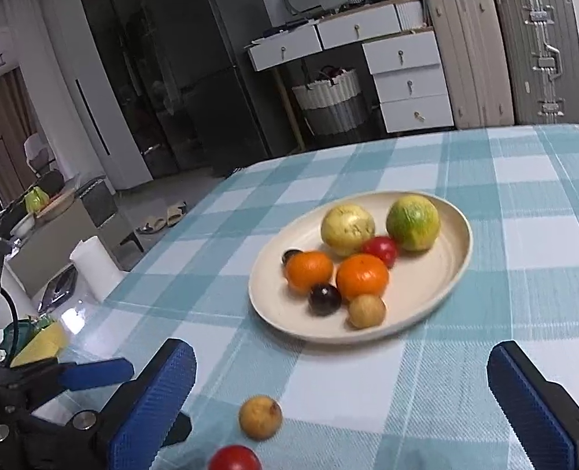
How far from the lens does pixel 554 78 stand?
43.39 inches

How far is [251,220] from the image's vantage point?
50.1 cm

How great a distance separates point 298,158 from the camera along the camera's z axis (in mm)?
659

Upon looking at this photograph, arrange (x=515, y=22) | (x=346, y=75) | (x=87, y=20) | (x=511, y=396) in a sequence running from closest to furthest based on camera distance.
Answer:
(x=511, y=396) < (x=515, y=22) < (x=346, y=75) < (x=87, y=20)

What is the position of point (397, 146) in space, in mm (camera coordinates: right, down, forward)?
(172, -145, 547)

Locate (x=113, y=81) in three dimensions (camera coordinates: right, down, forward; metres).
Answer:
(-1.509, -1.266, 2.515)

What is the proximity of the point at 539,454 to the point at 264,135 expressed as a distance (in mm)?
2099

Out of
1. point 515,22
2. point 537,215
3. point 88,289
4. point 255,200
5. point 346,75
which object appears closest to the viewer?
point 537,215

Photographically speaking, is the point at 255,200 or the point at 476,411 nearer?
the point at 476,411

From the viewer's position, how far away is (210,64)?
192.9cm

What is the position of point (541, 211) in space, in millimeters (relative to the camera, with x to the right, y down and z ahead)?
(245, -25, 285)

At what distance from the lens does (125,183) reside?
3195 mm

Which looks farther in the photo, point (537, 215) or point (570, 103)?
point (570, 103)

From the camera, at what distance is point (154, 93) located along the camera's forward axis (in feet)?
7.931

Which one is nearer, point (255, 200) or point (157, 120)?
point (255, 200)

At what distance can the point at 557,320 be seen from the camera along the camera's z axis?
18.7 centimetres

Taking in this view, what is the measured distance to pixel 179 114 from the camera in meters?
2.386

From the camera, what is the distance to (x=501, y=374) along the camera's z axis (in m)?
0.088

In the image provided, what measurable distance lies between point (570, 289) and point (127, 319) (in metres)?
0.462

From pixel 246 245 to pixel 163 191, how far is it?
2367mm

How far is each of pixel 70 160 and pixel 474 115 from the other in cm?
336.2

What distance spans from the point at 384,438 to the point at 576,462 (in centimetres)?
15.3

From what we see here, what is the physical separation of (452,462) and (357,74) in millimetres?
1930
